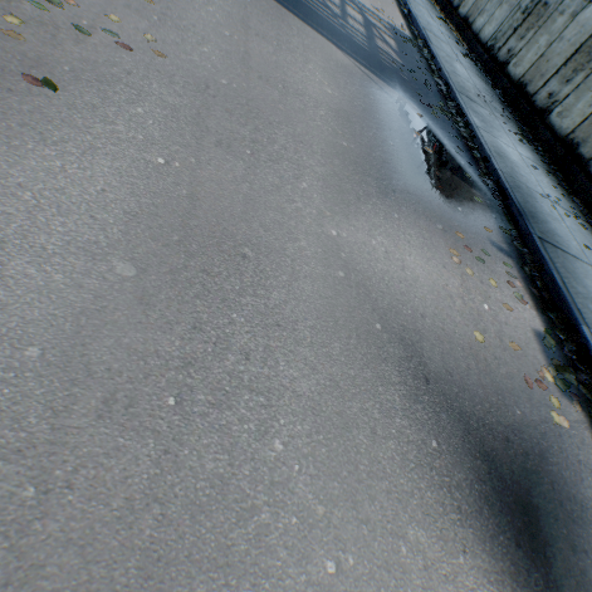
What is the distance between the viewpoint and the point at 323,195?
425 centimetres

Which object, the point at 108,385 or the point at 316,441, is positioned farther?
the point at 316,441

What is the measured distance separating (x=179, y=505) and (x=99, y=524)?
0.34 meters

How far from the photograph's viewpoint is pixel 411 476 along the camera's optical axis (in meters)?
2.78

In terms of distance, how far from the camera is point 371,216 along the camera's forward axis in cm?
446

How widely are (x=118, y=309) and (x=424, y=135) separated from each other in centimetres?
646

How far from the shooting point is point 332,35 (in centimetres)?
794

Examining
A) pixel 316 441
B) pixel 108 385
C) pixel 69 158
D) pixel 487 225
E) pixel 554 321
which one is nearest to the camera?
pixel 108 385

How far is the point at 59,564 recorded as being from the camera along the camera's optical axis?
1.76 meters

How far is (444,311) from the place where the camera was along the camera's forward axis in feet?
13.4

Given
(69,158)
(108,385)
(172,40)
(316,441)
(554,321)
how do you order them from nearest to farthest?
(108,385), (316,441), (69,158), (172,40), (554,321)

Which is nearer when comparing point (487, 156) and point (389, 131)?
point (389, 131)

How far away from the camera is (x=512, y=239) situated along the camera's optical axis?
611 cm

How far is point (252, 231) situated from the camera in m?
3.39

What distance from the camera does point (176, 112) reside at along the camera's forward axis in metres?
3.84

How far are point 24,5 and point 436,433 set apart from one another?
207 inches

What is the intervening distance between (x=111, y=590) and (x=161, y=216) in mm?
2178

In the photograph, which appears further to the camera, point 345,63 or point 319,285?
point 345,63

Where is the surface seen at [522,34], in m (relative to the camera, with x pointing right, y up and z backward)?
(7.72, 8.91, -12.57)

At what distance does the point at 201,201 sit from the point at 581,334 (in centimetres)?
484

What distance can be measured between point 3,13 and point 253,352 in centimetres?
375

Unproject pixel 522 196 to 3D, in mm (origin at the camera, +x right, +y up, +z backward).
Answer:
(4145, 1824, -7021)

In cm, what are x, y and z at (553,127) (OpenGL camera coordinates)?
(697, 455, -1016)
